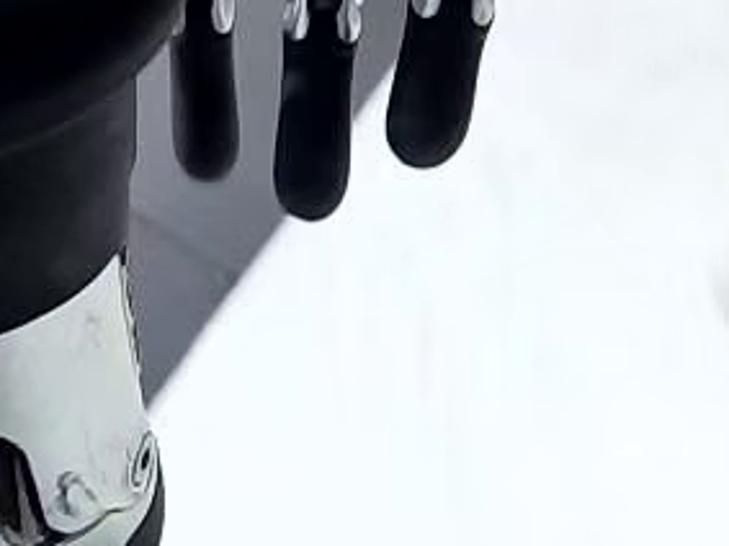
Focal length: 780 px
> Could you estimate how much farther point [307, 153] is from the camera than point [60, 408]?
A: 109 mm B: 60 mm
B: 60 mm
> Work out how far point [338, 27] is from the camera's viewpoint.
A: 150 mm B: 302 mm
A: 150 mm
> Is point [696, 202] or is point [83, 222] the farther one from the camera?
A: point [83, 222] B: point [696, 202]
B: point [696, 202]
